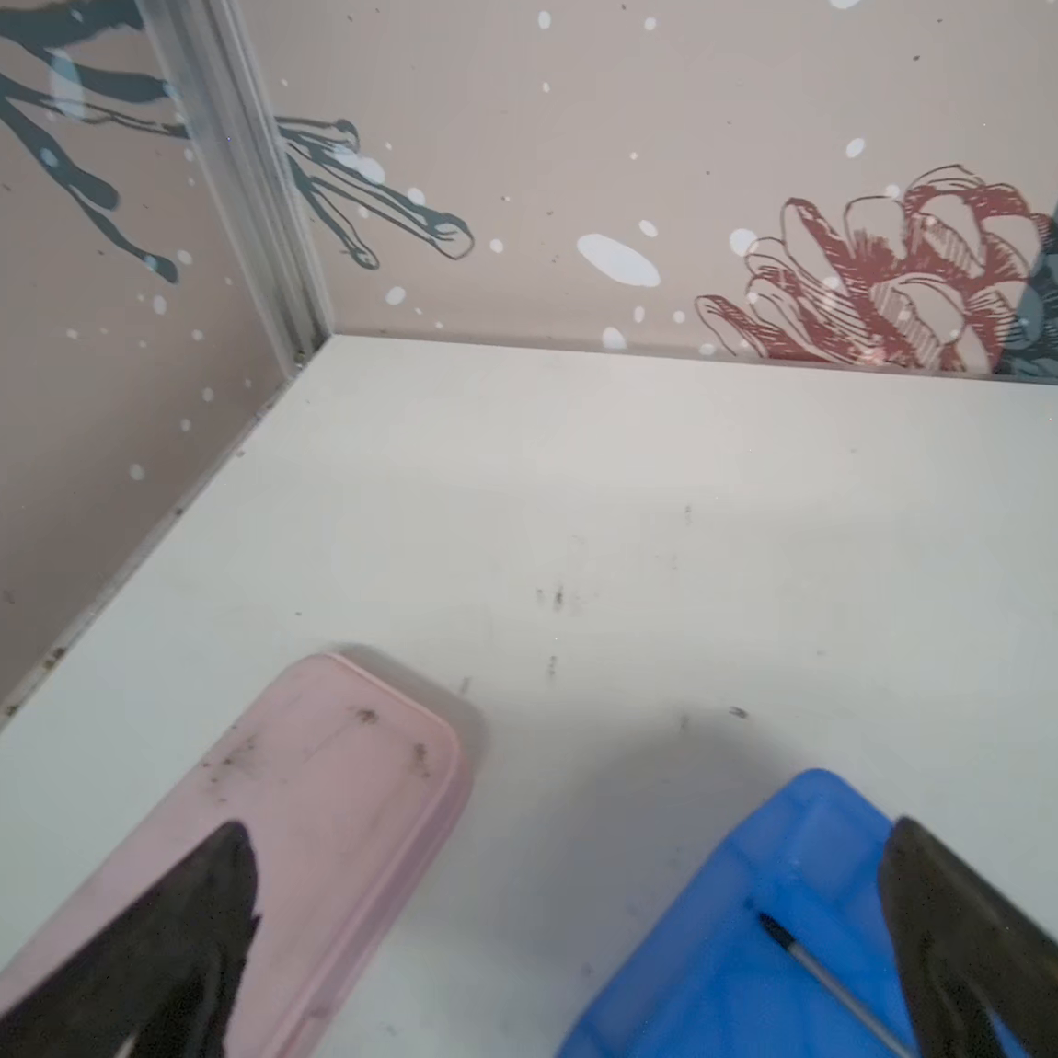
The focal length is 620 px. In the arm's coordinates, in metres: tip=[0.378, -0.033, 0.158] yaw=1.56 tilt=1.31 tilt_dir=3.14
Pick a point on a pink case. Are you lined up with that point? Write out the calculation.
Pink case: at (343, 806)
Spot straight below the gripper: (574, 994)
Offset right in the image ≈ -0.081 m
Offset up in the image ≈ 0.056 m
Image right, in the arm's axes = (cos(yaw), sin(yaw)) = (cos(1.56), sin(1.56)) = (0.011, 1.000)
Image up, in the arm's axes = (-sin(yaw), cos(yaw)) = (-1.000, 0.011)
Move = offset right × image right + offset up × image up = -0.081 × (0.011, 1.000) + 0.056 × (-1.000, 0.011) = (-0.057, -0.080) m
New position = tip + move = (0.378, -0.033) + (-0.057, -0.080) = (0.321, -0.113) m
Distance to move = √((-0.057)² + (-0.080)²) = 0.098 m
Lined up (within 0.02 m)? 0.098 ≥ 0.02, so no
